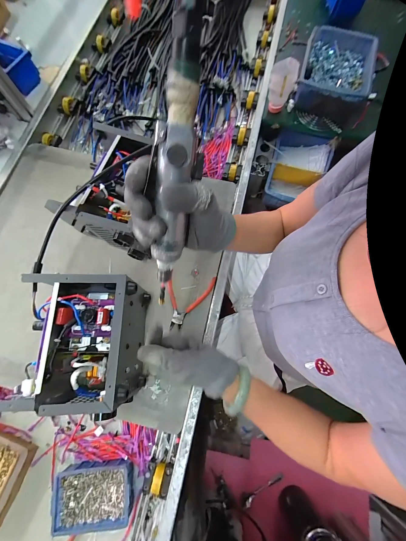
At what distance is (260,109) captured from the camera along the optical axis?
68.4cm

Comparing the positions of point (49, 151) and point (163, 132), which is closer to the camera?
point (163, 132)

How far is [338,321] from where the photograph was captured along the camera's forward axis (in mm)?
236

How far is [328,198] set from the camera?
0.293 m

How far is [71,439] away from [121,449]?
0.116 meters

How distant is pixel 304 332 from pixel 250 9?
129.6 cm

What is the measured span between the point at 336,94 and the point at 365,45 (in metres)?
0.239

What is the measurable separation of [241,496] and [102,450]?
50.9 cm

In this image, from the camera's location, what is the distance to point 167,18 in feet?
3.045

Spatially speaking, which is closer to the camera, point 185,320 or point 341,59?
point 185,320

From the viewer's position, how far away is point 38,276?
1.268 ft

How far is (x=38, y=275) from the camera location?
386 mm

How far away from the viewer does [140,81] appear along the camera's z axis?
79.9cm

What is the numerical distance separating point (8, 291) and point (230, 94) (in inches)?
34.34

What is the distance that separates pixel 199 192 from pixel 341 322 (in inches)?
7.64

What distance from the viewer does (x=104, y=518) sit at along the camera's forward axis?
0.439 m

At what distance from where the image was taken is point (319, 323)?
25.2cm

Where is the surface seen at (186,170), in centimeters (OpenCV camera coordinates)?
(-1.6, -9.8, 22.2)

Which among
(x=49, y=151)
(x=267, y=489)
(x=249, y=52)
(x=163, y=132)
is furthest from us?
(x=249, y=52)

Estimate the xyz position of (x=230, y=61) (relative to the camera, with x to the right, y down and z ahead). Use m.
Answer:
(0.099, -0.748, 0.814)

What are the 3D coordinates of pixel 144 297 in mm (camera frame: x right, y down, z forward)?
(-128, 58, 500)

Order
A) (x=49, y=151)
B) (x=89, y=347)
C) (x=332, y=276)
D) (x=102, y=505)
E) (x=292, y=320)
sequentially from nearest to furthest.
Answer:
1. (x=332, y=276)
2. (x=292, y=320)
3. (x=89, y=347)
4. (x=102, y=505)
5. (x=49, y=151)

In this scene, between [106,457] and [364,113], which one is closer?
[106,457]
